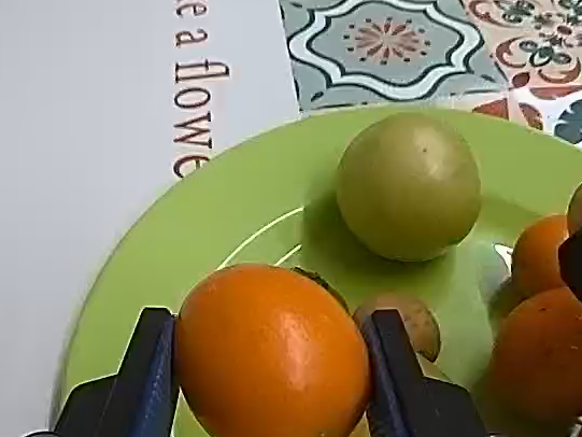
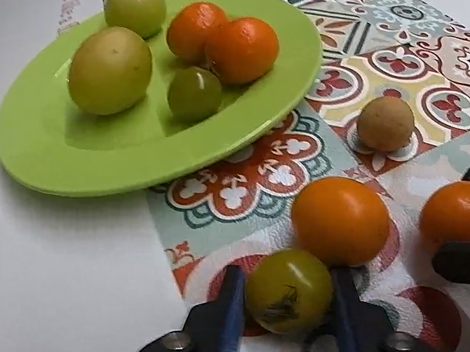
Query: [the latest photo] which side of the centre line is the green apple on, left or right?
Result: left
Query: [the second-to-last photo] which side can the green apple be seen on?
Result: right
